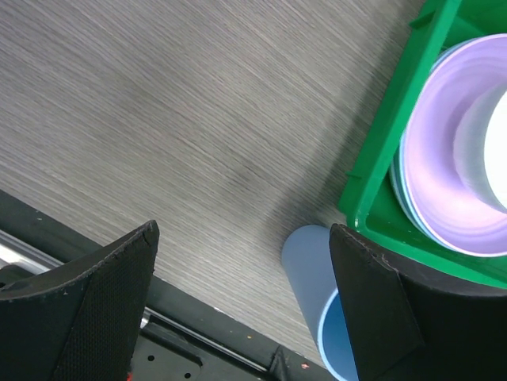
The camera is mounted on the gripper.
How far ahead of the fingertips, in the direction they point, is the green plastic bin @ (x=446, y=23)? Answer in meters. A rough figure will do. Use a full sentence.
In the gripper's forward direction, the gap from the tips to the green plastic bin @ (x=446, y=23) measures 0.17 meters.
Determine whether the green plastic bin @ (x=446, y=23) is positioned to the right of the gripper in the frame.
Yep
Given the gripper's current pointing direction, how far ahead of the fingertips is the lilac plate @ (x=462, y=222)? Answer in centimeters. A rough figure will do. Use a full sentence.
Along the tool axis, the lilac plate @ (x=462, y=222) sits beyond the tool tip by 9 centimeters.
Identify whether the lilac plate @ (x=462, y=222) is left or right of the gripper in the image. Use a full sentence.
Relative to the end effector, the lilac plate @ (x=462, y=222) falls on the right.
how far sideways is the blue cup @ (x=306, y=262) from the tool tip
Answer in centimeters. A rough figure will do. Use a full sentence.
Compared with the fingertips, the blue cup @ (x=306, y=262) sits off to the side by 4 centimeters right.
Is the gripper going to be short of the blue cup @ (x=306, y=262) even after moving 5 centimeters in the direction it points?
Nope
